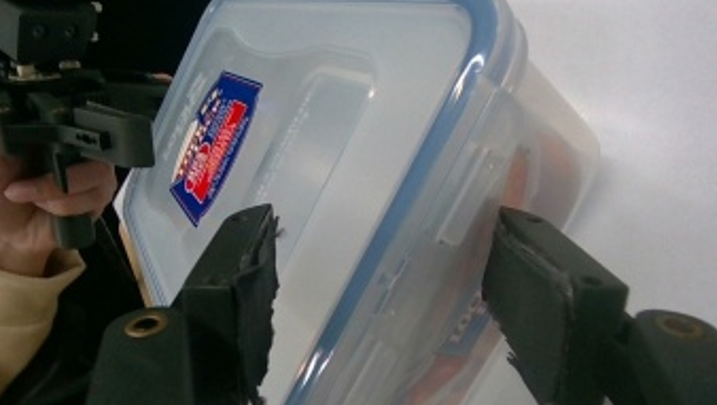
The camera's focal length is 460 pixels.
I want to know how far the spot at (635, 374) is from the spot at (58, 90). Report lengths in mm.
~293 millimeters
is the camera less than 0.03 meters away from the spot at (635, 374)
no
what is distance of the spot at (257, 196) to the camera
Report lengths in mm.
~137 millimeters
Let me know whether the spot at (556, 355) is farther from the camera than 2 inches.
yes
